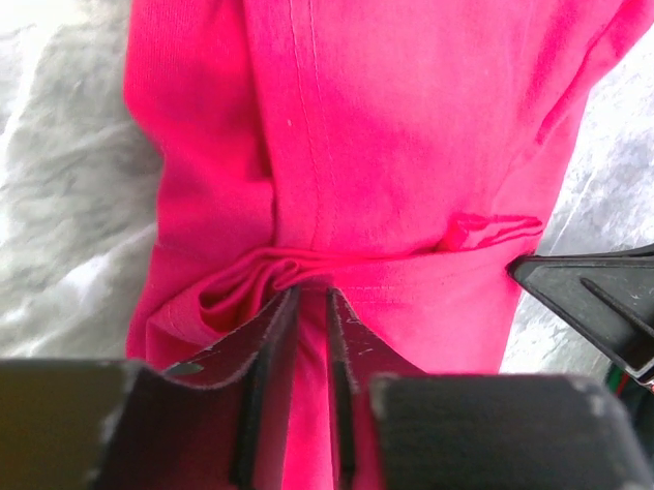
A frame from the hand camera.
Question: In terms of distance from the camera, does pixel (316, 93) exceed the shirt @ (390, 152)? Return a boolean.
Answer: false

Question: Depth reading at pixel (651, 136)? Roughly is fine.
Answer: around 13 inches

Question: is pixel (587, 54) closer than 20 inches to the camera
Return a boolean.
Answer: true

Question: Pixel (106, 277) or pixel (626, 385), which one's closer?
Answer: pixel (106, 277)

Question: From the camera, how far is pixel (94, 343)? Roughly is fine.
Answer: around 5 inches

